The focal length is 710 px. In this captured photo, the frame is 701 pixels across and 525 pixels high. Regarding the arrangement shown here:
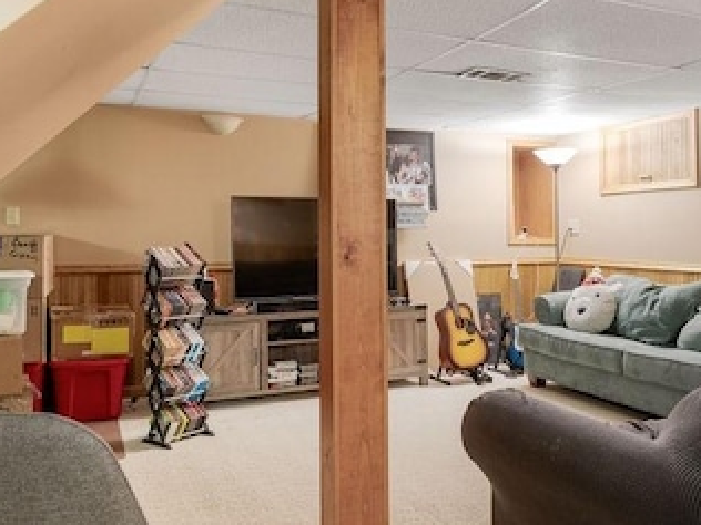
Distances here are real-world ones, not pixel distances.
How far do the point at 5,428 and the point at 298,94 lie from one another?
389cm

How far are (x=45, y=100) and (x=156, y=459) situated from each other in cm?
273

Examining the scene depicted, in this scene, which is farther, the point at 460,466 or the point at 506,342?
the point at 506,342

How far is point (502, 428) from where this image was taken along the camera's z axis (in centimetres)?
195

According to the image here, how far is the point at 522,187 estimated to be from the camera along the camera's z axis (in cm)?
686

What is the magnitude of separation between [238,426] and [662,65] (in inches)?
125

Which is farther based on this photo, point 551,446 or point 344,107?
point 344,107

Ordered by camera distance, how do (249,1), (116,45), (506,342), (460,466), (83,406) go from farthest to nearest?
(506,342), (83,406), (460,466), (249,1), (116,45)

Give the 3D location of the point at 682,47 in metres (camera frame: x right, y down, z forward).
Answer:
(1.63, -1.06, 3.36)

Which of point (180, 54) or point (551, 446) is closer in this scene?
point (551, 446)

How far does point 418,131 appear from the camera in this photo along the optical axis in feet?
19.9

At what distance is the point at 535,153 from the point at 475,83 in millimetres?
2273

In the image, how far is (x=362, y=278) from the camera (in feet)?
7.53

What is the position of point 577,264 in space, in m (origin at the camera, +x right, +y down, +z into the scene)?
(2.04, 0.02, 6.28)

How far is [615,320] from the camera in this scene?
16.0 ft

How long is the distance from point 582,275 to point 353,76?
4.26 metres

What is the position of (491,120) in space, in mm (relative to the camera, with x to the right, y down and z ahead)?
(1132, -1136, 5593)

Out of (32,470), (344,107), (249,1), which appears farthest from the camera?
(249,1)

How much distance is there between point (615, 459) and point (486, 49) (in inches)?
94.7

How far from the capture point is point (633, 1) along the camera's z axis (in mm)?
2704

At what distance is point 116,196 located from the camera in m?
5.17

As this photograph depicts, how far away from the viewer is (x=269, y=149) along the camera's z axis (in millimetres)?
5579

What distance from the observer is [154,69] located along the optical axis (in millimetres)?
3951
